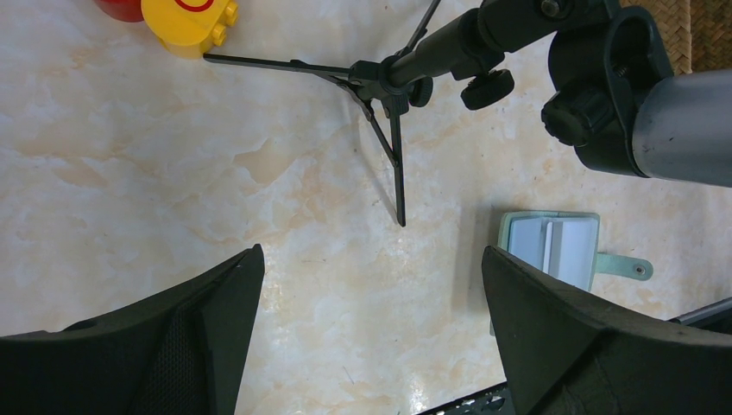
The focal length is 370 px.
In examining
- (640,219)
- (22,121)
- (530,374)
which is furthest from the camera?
(640,219)

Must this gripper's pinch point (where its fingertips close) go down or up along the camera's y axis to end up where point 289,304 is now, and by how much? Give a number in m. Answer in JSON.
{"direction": "down", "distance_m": 0.056}

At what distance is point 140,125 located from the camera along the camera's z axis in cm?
24.1

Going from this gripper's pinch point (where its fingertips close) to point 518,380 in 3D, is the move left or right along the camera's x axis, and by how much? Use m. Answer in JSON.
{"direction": "right", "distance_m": 0.044}

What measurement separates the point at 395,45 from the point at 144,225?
8.87 inches

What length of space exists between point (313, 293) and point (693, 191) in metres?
0.454

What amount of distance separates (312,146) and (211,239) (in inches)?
3.89

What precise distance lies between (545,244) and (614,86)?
0.276 metres

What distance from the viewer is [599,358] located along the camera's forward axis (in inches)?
2.79

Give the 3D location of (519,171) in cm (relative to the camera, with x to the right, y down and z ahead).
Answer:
(13.7, -3.3, 34.6)

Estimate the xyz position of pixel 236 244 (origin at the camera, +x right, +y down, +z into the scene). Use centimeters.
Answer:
(-9.9, 2.7, 27.0)

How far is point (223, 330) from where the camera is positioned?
0.108 meters

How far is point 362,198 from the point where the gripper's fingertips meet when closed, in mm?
152

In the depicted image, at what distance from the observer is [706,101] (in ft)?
0.314

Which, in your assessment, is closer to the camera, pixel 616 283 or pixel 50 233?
pixel 50 233

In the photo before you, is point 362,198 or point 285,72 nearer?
point 285,72

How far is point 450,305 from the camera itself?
339 millimetres

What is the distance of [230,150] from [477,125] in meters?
0.204

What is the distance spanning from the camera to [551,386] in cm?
9.1

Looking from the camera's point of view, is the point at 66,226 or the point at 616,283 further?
the point at 616,283

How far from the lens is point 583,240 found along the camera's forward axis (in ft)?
1.213

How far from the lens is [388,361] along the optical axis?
32.4 centimetres

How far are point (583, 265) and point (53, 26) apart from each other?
0.463 m

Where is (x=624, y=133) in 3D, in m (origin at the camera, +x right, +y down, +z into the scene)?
(0.075, -0.022, 0.109)

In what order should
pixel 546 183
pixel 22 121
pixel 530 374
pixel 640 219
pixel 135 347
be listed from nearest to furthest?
pixel 135 347 < pixel 530 374 < pixel 22 121 < pixel 546 183 < pixel 640 219

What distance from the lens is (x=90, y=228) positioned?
239 mm

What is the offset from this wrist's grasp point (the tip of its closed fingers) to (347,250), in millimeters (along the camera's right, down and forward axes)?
(-20, 15, 150)
